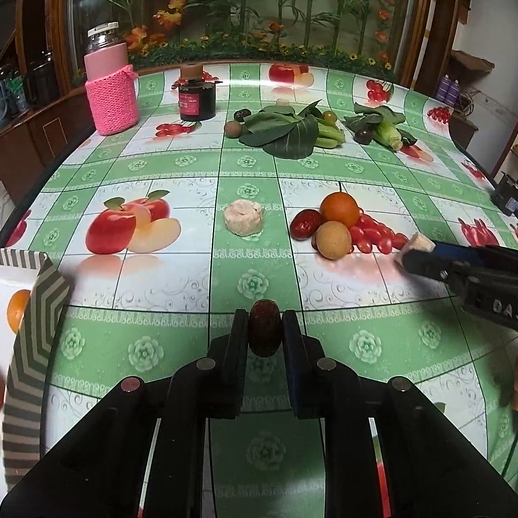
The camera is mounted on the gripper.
If the brown round fruit at (333, 240) were nudged slightly to the left from the camera's view, would the brown round fruit at (333, 240) and the beige round cake end up closer together or further apart?
[A] further apart
[B] closer together
=> [B] closer together
To make the dark red date's bounding box enclose the bok choy as well, do you extend it on the left or right side?
[A] right
[B] left
=> [A] right
Suppose the dark red date and the bok choy switched positions. On which side of the bok choy would the dark red date then be, left or right?
[A] right
[B] left
=> [A] right
To widen the gap between the brown round fruit at (333, 240) and the beige round cake by moving only the beige round cake, should it be shoved right or left in the image?
[A] left
[B] right
=> [A] left
Once the picture is rotated 180 degrees, which would have the larger top-origin y pixel value, the beige round cake or the dark jar?
[A] the dark jar
[B] the beige round cake
=> [A] the dark jar
If a banner gradually covered the image from the bottom up, which of the dark jar or the beige round cake would be hidden first?
[A] the beige round cake
[B] the dark jar
=> [A] the beige round cake
